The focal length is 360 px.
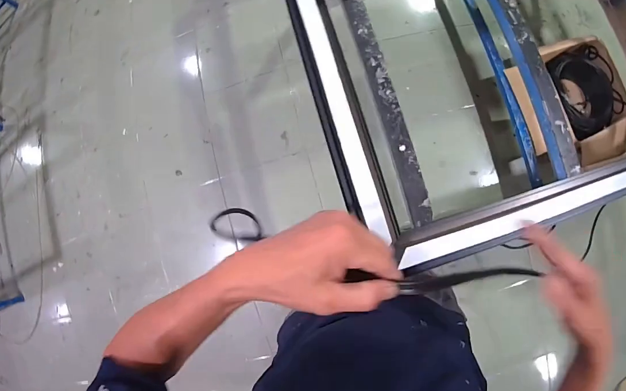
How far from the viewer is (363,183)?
0.579 m

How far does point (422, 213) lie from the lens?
0.607 m

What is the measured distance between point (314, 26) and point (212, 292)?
0.520m

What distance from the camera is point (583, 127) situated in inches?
45.13

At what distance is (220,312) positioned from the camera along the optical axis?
281 millimetres

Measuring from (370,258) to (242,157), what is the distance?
129.4 cm

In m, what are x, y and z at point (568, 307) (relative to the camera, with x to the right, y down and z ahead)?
(0.260, 0.114, 0.280)

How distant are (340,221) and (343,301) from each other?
0.197 ft

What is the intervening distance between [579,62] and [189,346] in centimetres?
184.0

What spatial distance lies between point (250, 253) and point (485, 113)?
1397 millimetres

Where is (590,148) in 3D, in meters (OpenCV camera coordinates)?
(1.097, -0.214, 1.094)

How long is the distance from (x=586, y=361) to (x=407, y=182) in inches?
16.58

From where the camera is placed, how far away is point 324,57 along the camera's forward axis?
0.599 meters

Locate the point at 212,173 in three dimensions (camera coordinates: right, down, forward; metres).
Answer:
(-0.444, -0.098, 1.509)

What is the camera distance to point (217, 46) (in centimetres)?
157.0

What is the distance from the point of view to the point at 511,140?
1.352 meters

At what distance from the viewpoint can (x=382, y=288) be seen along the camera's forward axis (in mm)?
267

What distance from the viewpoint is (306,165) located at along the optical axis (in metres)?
1.478
